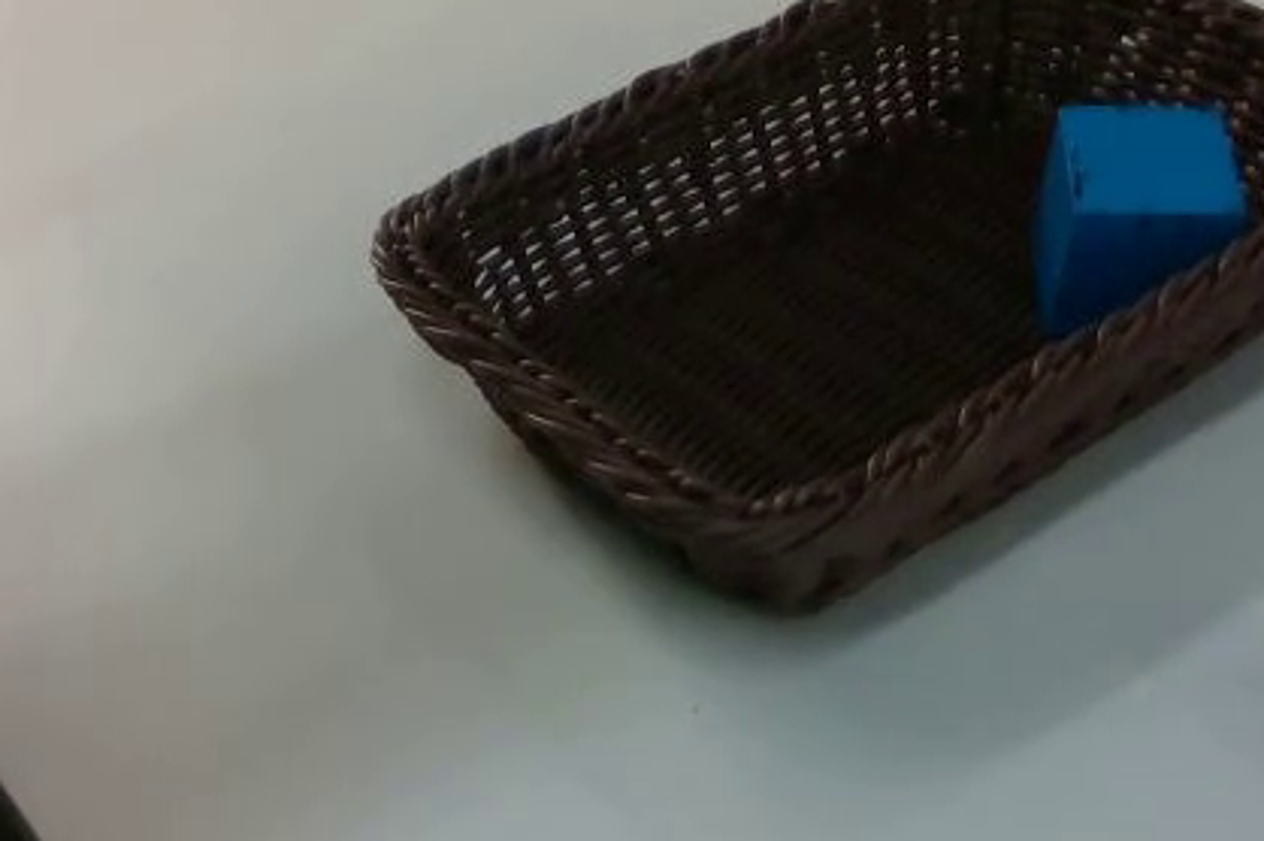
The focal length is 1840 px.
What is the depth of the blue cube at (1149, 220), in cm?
57.2
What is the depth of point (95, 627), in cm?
53.7
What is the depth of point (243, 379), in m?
0.610
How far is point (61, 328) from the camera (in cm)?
63.2
